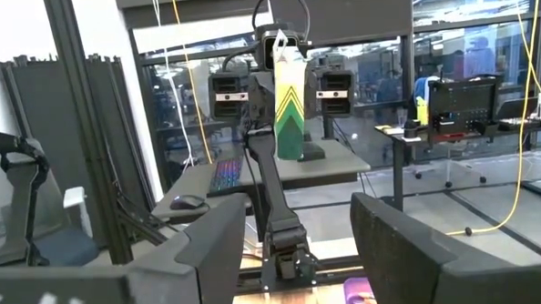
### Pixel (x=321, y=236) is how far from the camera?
2.439 m

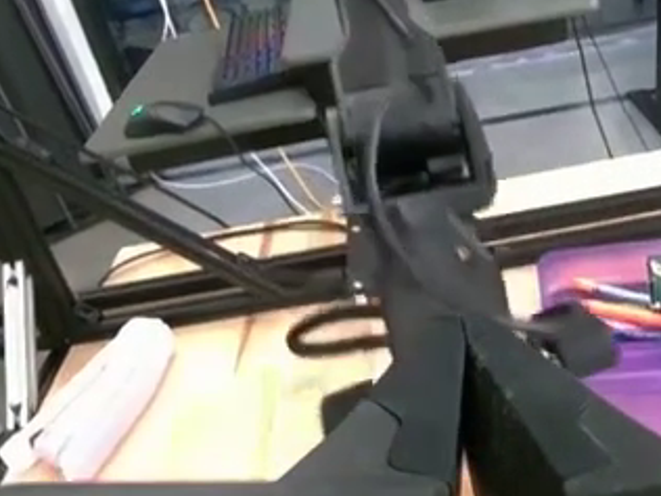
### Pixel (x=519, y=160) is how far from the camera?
2.583 m

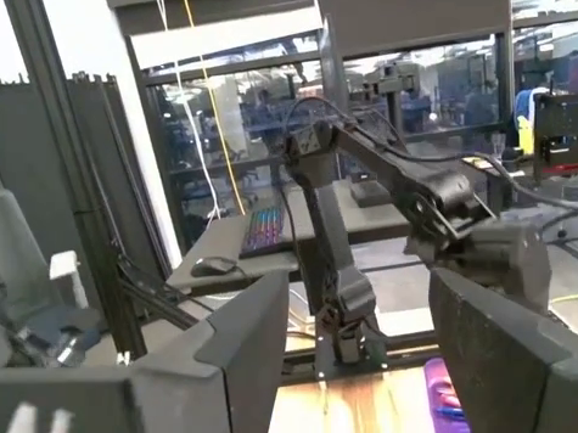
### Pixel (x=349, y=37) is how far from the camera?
3.313 m

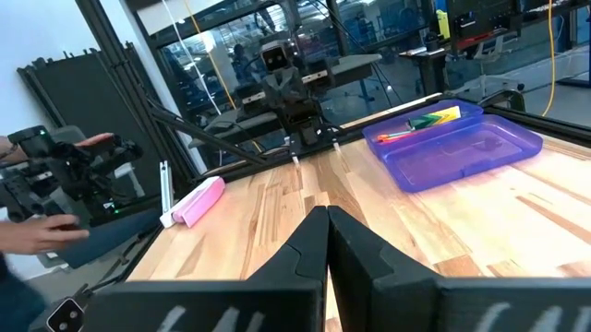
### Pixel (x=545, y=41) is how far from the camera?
3.327 m

